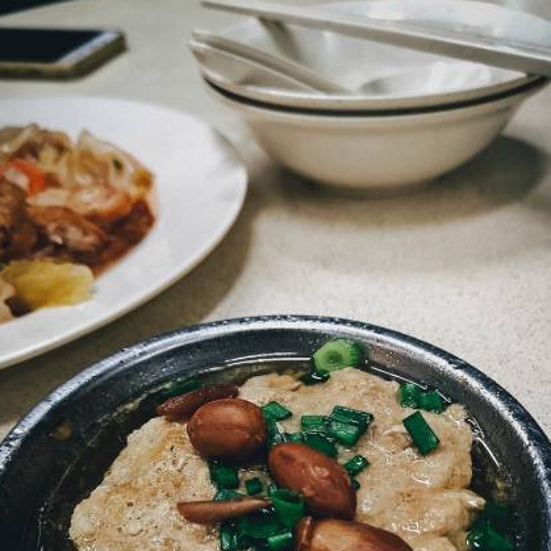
nearer item, the cabbage piece at 49,283 vs the steamed pork dish at 287,509 = The steamed pork dish.
depth reading for the chopped green onion at 337,355 = 10 inches.
the point at 325,304 camera depth = 12 inches.
the chopped green onion at 337,355 distance from the cabbage piece at 49,283 = 4 inches.
the point at 211,191 camera depth = 14 inches.
the steamed pork dish at 287,509 ↔ the point at 325,304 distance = 5 inches.
